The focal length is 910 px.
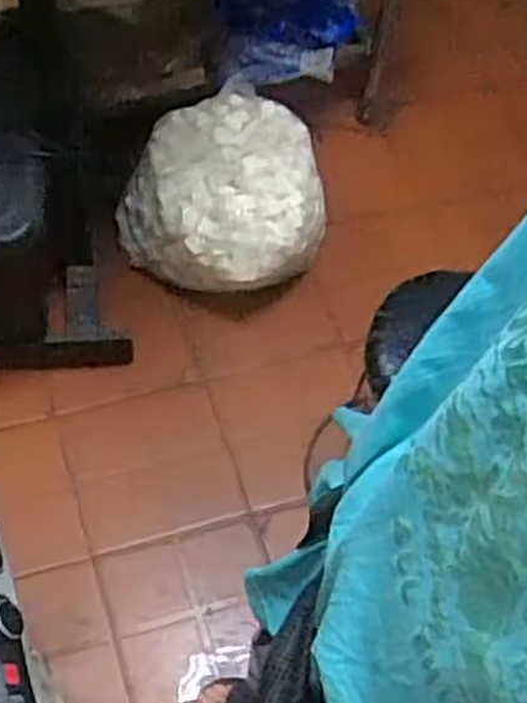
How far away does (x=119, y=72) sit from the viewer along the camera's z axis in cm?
185.1

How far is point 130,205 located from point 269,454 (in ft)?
1.860

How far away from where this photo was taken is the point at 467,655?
390mm

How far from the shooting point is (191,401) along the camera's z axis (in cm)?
177.6

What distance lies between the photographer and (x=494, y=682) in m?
0.372

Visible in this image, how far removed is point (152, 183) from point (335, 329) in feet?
1.556

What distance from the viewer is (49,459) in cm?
164.7

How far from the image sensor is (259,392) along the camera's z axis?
1.805m

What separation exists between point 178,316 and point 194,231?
21.1cm

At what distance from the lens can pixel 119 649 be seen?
1477 millimetres

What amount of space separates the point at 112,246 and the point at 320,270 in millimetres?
451

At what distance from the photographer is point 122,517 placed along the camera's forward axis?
160.9 cm

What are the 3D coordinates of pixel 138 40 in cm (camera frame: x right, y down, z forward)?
(-24.1, -59.5, 180.2)

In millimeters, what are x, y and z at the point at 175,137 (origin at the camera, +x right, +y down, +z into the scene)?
(-176, -423, 1851)

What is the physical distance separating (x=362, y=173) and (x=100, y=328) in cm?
75.4

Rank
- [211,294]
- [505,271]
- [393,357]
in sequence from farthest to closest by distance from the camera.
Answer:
[211,294] > [393,357] > [505,271]

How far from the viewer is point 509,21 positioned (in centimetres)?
218.4

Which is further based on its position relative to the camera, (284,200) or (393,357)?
(284,200)

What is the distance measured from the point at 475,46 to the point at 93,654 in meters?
1.587

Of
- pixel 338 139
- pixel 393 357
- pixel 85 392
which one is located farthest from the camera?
pixel 338 139

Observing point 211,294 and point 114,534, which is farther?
point 211,294

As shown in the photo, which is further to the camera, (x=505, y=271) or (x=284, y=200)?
(x=284, y=200)

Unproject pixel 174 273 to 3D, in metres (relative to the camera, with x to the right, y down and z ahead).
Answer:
(-0.183, -0.159, 1.884)
